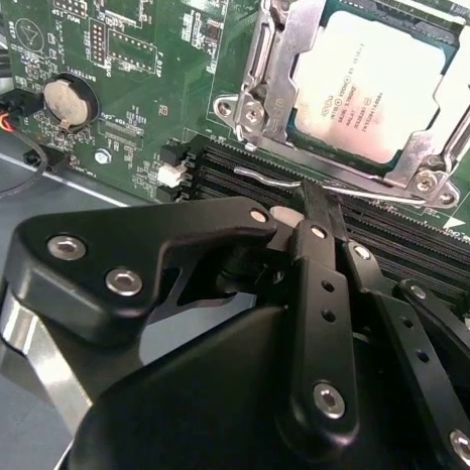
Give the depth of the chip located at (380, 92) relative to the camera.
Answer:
13.3 centimeters
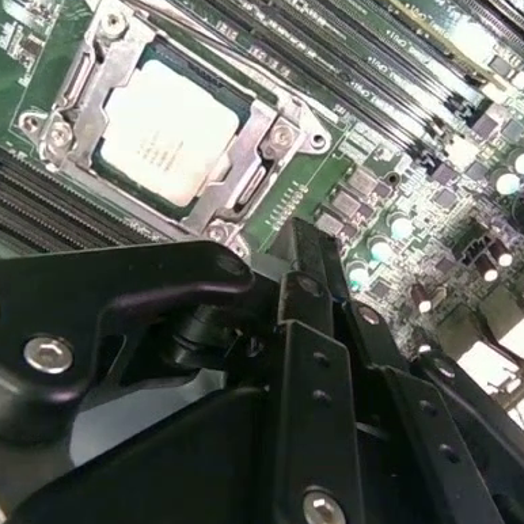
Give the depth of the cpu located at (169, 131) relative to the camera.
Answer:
19.7 centimeters
